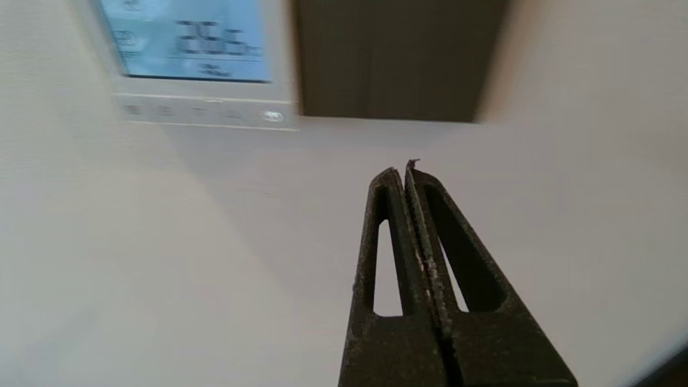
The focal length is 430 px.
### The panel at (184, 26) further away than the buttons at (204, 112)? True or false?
False

